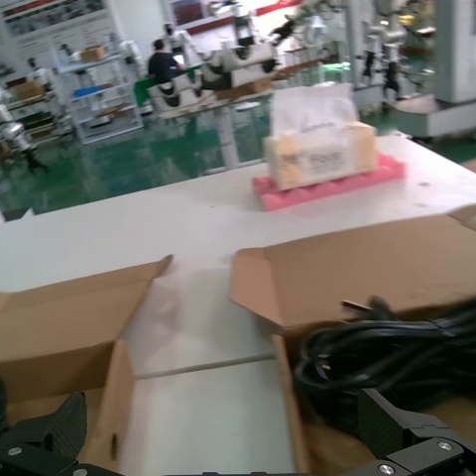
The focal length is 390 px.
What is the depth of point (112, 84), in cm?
546.0
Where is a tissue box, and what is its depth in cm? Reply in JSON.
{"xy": [322, 154], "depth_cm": 59.8}
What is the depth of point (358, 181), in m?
0.623
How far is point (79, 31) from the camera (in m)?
5.376
